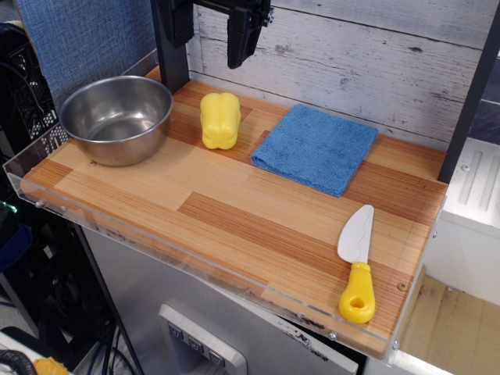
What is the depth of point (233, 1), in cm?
33.7
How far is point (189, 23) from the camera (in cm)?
38.4
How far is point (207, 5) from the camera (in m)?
0.35
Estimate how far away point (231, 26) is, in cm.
33.6
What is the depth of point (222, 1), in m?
0.34
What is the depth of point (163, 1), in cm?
35.3
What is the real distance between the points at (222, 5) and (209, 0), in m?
0.01
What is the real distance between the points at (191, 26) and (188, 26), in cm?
0.4
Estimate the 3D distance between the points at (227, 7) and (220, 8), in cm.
0.7
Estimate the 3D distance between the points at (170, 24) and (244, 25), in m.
0.07
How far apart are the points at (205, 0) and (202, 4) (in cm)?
0.5
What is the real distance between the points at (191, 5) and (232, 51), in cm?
6.1
